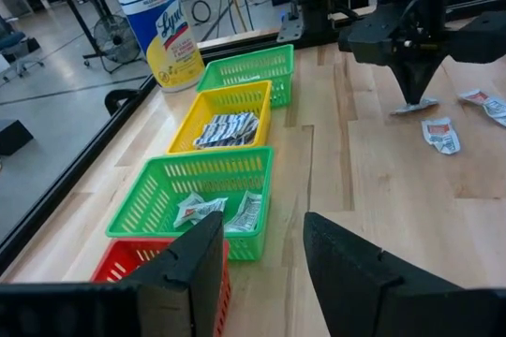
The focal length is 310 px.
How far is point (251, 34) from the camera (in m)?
0.73
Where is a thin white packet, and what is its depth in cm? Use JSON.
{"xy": [437, 127], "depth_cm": 35.0}
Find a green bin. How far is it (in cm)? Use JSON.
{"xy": [268, 64], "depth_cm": 53.6}
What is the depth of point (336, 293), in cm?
7.8
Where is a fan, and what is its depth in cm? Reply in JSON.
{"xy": [114, 36], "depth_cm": 357.9}
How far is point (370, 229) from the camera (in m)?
0.28
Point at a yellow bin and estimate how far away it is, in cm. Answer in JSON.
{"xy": [245, 97], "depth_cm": 45.4}
